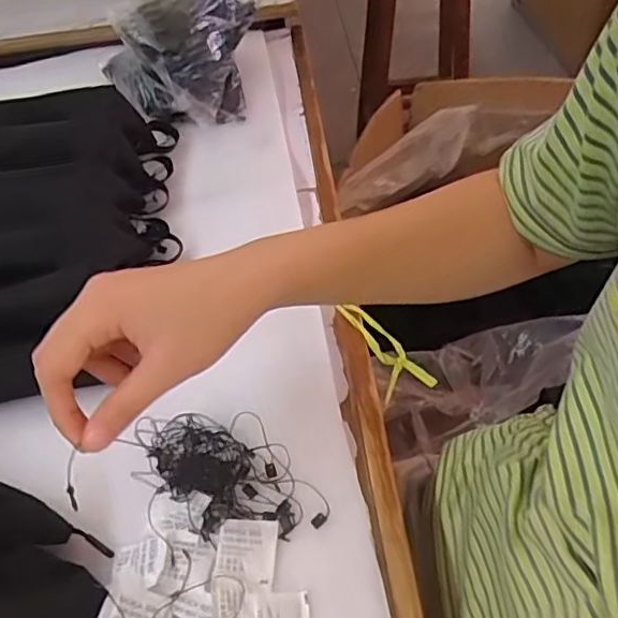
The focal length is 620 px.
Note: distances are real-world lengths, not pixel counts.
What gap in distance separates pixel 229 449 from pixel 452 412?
11.19 inches

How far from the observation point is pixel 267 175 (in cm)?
67.8

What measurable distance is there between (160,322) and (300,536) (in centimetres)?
19.8

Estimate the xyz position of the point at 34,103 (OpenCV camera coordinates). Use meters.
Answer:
(-0.273, -0.204, 0.620)

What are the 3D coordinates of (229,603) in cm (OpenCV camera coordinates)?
(-5.0, 18.4, 37.7)

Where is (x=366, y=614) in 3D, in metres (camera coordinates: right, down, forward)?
(0.036, 0.190, 0.378)

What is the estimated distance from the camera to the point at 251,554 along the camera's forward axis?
404 millimetres

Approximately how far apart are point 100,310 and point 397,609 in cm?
26.0

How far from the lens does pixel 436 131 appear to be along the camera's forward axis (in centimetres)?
100.6

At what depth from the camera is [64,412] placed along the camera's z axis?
30.3 centimetres

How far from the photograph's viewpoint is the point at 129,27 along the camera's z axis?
65.6 cm

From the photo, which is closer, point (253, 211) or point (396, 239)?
point (396, 239)

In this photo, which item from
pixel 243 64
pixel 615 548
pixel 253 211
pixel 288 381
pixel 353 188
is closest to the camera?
pixel 615 548

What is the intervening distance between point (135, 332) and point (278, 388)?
0.180 meters

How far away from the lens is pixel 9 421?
48.4 cm

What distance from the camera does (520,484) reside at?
1.235 feet

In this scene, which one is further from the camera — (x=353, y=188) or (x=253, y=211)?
(x=353, y=188)

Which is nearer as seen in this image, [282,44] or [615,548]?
[615,548]

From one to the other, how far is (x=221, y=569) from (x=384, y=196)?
62.0cm

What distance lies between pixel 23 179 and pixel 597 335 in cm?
48.3

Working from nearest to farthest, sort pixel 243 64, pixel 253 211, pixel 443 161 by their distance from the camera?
pixel 253 211 < pixel 243 64 < pixel 443 161

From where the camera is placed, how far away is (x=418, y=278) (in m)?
0.387

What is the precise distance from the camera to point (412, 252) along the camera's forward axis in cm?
37.7
